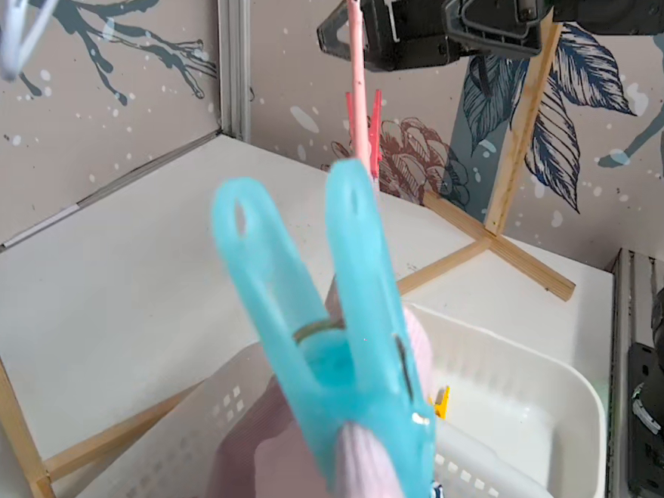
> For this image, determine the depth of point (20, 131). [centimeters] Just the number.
69.1
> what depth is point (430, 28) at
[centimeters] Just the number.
36.7
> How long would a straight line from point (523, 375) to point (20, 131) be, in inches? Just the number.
26.8
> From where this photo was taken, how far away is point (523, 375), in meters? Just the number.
0.516
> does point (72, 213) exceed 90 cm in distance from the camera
No.
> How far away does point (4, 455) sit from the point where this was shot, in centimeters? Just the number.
45.1
